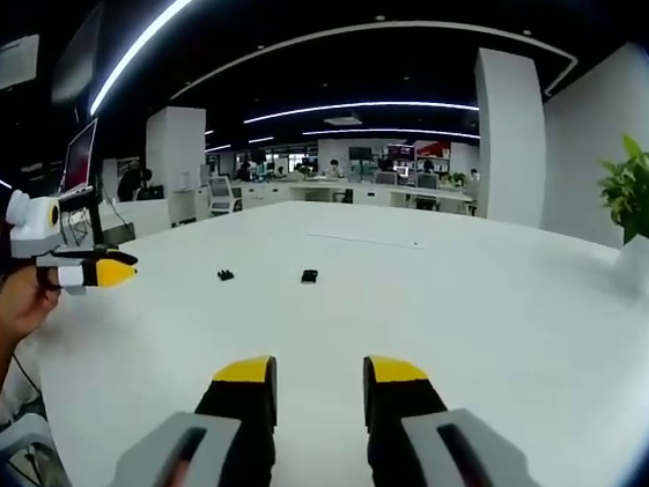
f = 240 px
The z-distance from the camera to point (489, 89) is 1817 millimeters.
The nearer to the camera, of point (116, 264) and point (403, 97), is point (116, 264).
Of point (170, 236) and point (300, 299), the one sitting further away is point (170, 236).
With point (470, 366) set to zero depth, point (183, 220) sits at 4161 millimeters.
Taking depth into account, point (470, 366) and point (300, 299) are 208 millimeters apart.
The vector from point (489, 89) to point (116, 264) has a length of 3123 millimeters.
Taking depth into account, point (183, 220) and point (403, 97) are 4749 millimeters apart.
